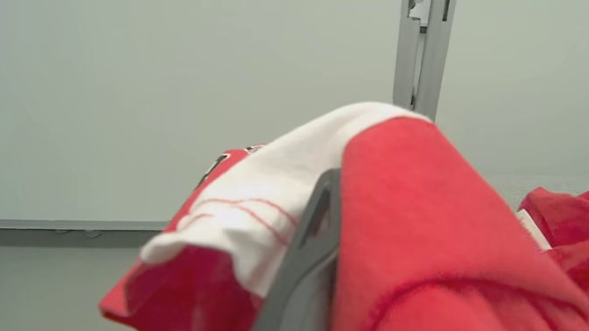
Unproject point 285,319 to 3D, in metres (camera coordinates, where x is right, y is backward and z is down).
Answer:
(-0.001, -0.065, 0.023)

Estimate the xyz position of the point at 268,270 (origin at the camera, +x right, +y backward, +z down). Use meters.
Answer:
(-0.005, -0.096, 0.023)

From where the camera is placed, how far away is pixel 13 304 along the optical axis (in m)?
0.773

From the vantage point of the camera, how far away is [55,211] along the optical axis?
83.7cm

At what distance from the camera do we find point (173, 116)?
735 millimetres

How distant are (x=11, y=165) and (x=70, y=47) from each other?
25.7 centimetres

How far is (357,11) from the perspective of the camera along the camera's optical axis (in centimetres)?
63.8

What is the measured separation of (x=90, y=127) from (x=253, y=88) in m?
0.283

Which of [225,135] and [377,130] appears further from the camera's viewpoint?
[225,135]

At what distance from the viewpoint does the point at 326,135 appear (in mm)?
109

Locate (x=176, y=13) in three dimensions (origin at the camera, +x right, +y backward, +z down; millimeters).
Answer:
(-174, -654, -226)

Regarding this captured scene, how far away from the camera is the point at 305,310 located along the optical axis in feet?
0.219

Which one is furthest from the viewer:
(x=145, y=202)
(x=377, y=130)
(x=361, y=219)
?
(x=145, y=202)

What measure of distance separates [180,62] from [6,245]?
54.8cm

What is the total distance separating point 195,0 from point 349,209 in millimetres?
633

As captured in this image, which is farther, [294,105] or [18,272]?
[18,272]

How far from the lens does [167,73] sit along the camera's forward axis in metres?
0.699

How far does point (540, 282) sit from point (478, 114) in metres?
0.701

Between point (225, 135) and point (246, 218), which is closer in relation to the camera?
point (246, 218)

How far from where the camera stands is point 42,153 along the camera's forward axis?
0.778 meters

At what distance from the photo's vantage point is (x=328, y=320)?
0.227 ft

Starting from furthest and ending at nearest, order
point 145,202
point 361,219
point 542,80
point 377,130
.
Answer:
point 145,202 > point 542,80 > point 377,130 > point 361,219

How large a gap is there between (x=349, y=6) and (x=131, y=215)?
541mm
